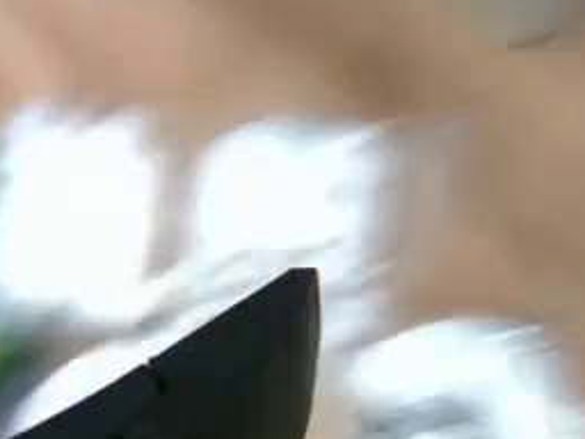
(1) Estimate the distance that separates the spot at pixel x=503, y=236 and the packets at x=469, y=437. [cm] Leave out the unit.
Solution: 6.9
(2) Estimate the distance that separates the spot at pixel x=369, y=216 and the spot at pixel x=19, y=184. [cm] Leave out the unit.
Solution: 15.5
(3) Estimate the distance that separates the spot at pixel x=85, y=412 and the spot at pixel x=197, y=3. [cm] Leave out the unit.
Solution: 29.2
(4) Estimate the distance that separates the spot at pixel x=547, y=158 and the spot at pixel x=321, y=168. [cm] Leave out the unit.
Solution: 7.8
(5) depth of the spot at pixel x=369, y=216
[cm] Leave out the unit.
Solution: 25.4
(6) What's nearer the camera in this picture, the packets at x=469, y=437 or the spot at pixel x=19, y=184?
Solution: packets at x=469, y=437
